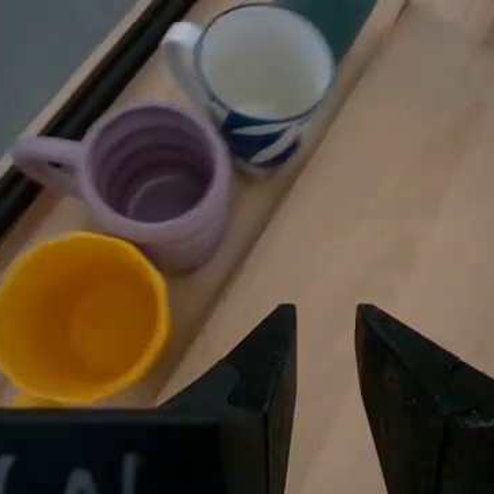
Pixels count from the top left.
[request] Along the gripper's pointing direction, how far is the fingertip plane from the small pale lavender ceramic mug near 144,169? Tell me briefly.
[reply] Approximately 21.1 centimetres.
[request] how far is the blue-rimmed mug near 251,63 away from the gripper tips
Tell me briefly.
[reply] I estimate 20.0 centimetres.
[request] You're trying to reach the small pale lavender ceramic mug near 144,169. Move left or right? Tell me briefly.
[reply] Left.
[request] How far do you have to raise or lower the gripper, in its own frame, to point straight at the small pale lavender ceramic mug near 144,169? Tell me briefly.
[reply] It's 0.4 centimetres up.
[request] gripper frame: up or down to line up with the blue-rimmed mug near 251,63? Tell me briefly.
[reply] The gripper should go up.
